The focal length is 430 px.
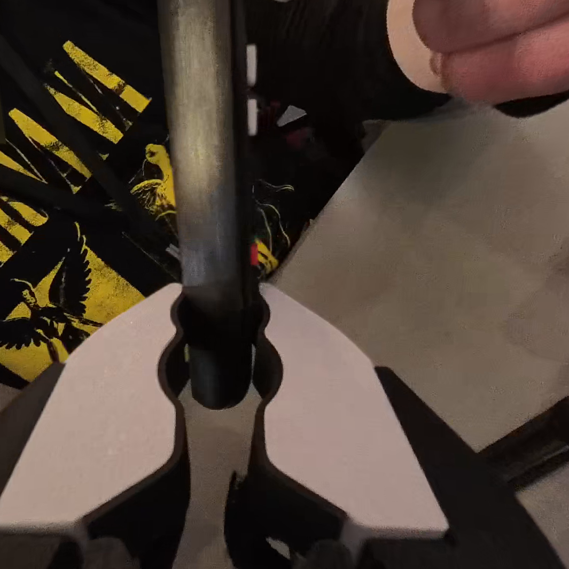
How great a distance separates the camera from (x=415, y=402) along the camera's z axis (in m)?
0.089

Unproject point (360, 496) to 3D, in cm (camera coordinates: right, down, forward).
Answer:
(1.1, 3.4, 6.8)

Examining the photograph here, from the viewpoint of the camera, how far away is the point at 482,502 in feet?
0.229

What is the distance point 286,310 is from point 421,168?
27.7 cm

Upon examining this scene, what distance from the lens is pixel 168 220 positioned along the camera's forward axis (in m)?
0.345

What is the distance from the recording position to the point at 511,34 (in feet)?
0.418

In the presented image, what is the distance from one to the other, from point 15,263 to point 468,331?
0.982ft

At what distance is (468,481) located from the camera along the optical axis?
73mm

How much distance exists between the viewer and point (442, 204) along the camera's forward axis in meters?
0.310

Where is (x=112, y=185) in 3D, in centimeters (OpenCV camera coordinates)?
(-12.9, -7.2, 30.9)

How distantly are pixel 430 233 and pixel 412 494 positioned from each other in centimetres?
24.9

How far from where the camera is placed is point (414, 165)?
0.362 metres

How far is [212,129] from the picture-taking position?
0.093 m

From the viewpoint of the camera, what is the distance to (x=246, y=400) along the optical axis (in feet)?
0.979

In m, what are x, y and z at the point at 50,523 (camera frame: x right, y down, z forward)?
(-0.034, 0.035, 0.056)
